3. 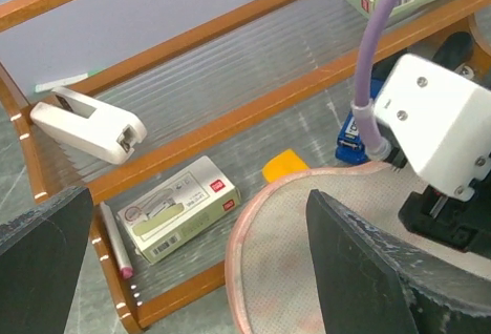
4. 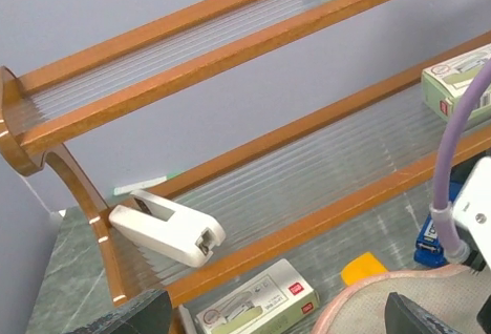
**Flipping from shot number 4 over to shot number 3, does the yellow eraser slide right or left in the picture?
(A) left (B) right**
A

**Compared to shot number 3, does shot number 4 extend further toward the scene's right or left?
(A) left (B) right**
A

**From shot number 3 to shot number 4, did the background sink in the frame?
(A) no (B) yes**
B

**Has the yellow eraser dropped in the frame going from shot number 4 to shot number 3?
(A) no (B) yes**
A

